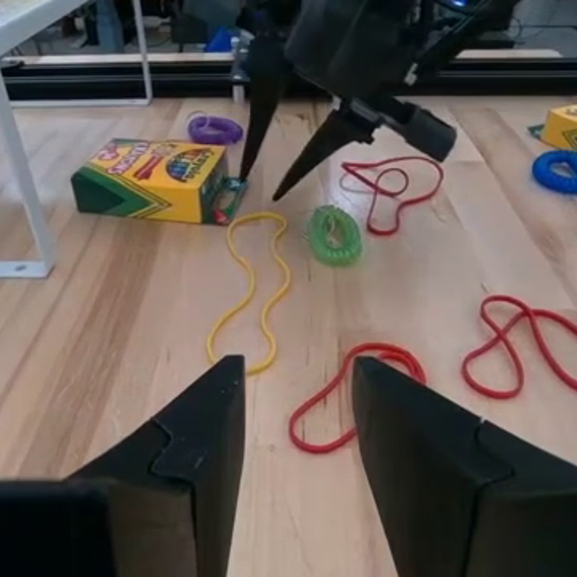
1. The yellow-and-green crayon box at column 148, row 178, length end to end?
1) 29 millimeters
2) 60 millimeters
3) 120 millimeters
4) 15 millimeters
3
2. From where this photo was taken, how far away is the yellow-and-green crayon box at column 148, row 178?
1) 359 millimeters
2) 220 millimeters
1
